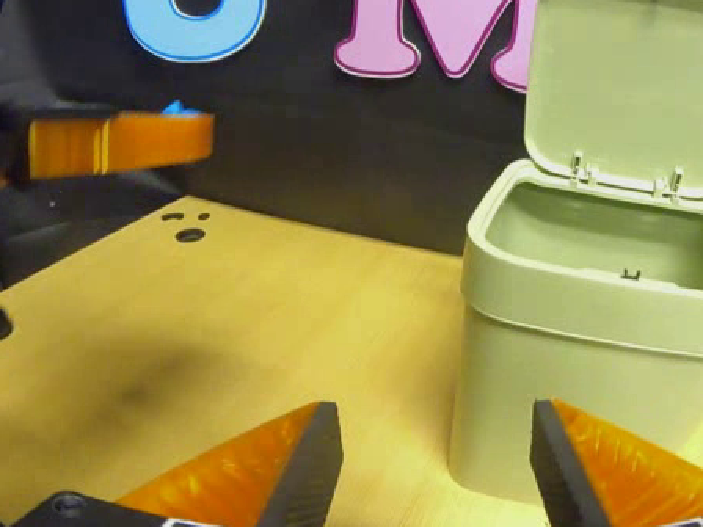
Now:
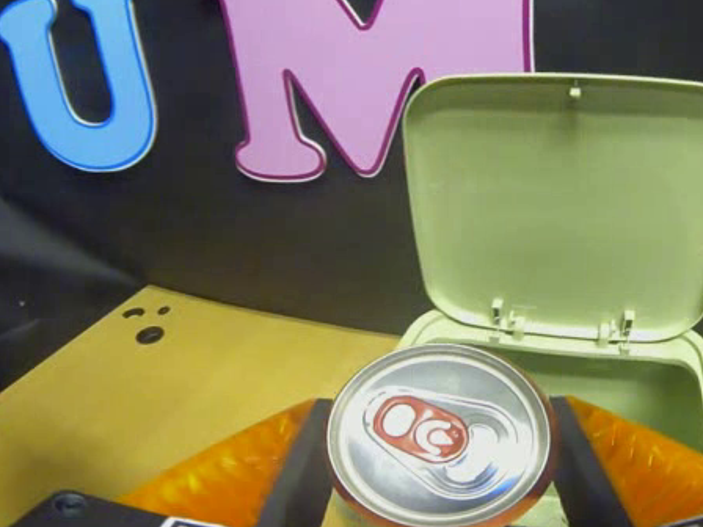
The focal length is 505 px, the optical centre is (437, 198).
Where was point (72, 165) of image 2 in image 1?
[158, 55]
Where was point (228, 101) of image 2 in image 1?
[336, 6]
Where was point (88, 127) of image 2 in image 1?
[187, 20]
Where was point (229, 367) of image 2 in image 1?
[272, 263]
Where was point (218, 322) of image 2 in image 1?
[259, 228]
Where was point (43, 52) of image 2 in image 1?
out of view
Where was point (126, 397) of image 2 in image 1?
[162, 287]
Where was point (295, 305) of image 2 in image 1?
[343, 212]
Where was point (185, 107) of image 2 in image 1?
[293, 9]
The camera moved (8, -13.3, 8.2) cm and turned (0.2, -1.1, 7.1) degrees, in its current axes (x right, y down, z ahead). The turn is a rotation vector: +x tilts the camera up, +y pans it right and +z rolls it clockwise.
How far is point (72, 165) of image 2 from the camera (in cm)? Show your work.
In image 1: (158, 55)
Lens distortion: too large to triangulate
Depth ≈ 59.1 cm
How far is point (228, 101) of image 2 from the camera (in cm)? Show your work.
In image 1: (336, 6)
Lens distortion: too large to triangulate
Depth ≈ 49.7 cm
